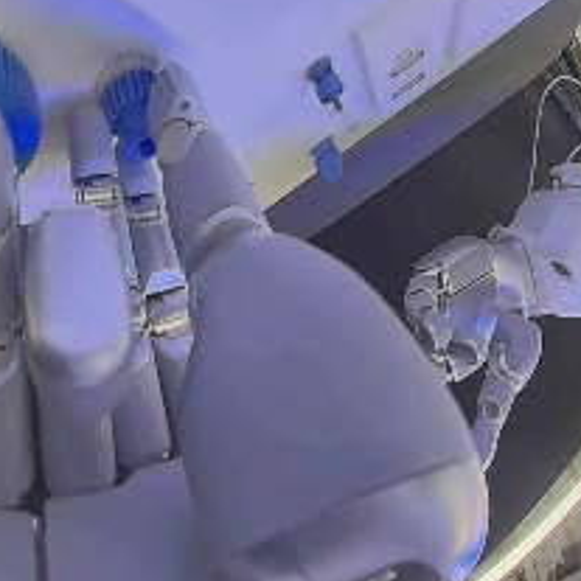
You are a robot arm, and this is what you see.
Which sits in front relative to the camera, the point at 478,40 or the point at 245,43?
=> The point at 245,43
The point at 537,554 and the point at 478,40: distance? I need it in centimeters.
=> 282.1 centimetres
Which one is less deep in the scene, the point at 268,136 or the point at 537,554?
=> The point at 268,136
Depth estimate for the point at 529,461, please. I need it in centimeters.
=> 112.8 centimetres
How far is the point at 355,77 from me, looking through this camera? I need it in centimeters.
=> 20.1 centimetres
What's the distance to the point at 116,77 from the camera position? I need it in centimeters.
=> 10.3 centimetres
Could you work out the distance between the point at 268,136 and the point at 116,77? I need it in centimeters.
=> 11.6 centimetres
